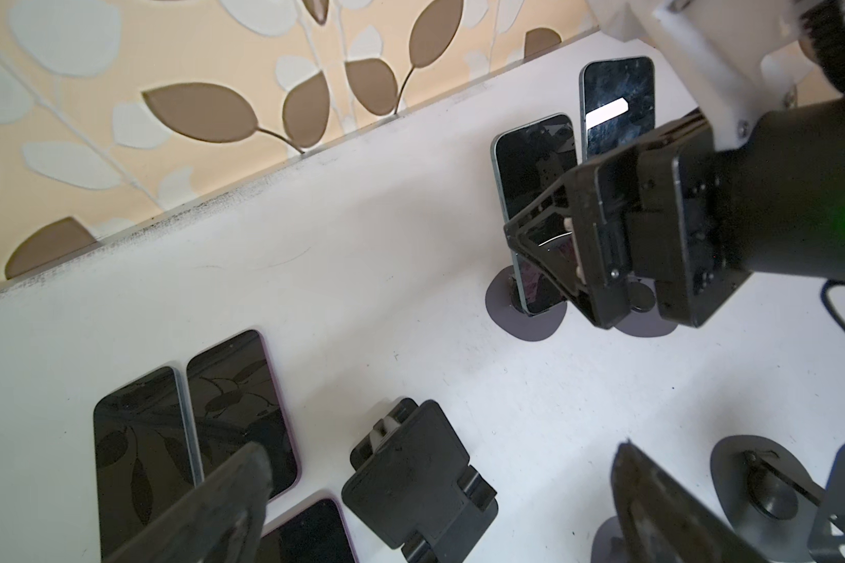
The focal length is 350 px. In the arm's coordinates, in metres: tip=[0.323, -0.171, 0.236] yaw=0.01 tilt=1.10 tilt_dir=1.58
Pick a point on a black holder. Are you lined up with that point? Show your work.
Black holder: at (416, 493)
Going straight down, the gripper lands at: (442, 502)
Offset right in the picture: about -0.015 m
Offset up in the picture: about 0.003 m
Picture right, in the arm's axes = (cos(yaw), sin(yaw)) = (cos(0.01), sin(0.01)) = (1.000, 0.010)
Picture up, in the arm's axes = (-sin(yaw), cos(yaw)) = (-0.010, 1.000)
Move = offset right * picture right + offset up * picture up = -0.015 * (1.000, 0.010) + 0.003 * (-0.010, 1.000) = (-0.015, 0.003) m
Target = tip + move = (0.323, -0.171) + (-0.015, 0.003) = (0.308, -0.168) m
Length of the move = sqrt((-0.015)^2 + 0.003^2) = 0.015 m
Lined up (within 0.02 m)? 0.015 < 0.02, so yes
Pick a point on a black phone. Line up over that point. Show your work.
Black phone: at (615, 82)
Going straight down, the gripper lands at: (442, 502)
Offset right in the picture: about 0.160 m
Offset up in the picture: about 0.293 m
Picture right, in the arm's axes = (cos(yaw), sin(yaw)) = (cos(0.01), sin(0.01)) = (1.000, 0.010)
Picture up, in the arm's axes = (-sin(yaw), cos(yaw)) = (-0.010, 1.000)
Move = offset right * picture right + offset up * picture up = 0.160 * (1.000, 0.010) + 0.293 * (-0.010, 1.000) = (0.157, 0.295) m
Target = tip + move = (0.323, -0.171) + (0.157, 0.295) = (0.480, 0.124) m
Length of the move = sqrt(0.157^2 + 0.295^2) = 0.334 m
Lined up before the move (within 0.02 m)? 0.334 >= 0.02, so no
